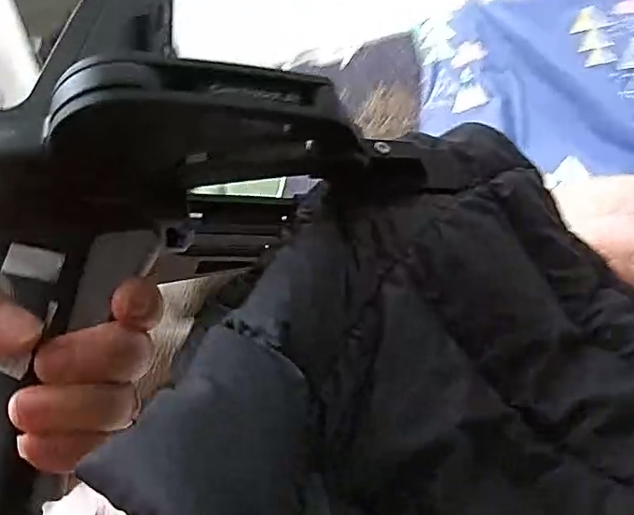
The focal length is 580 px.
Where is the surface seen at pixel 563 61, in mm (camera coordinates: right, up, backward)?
(488, 401, -1024)

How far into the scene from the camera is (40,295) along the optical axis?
0.157 m

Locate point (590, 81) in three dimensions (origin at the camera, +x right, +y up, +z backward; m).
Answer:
(0.527, 0.354, -0.990)

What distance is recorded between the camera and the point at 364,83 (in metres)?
1.333

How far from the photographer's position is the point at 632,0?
920 millimetres

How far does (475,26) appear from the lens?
1144 millimetres

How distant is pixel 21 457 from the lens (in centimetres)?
14.9

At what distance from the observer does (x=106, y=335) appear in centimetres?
16.3

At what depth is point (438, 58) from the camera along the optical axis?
3.938 ft

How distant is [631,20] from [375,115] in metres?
0.623

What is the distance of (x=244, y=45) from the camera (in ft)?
5.521

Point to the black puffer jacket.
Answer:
[604, 412]
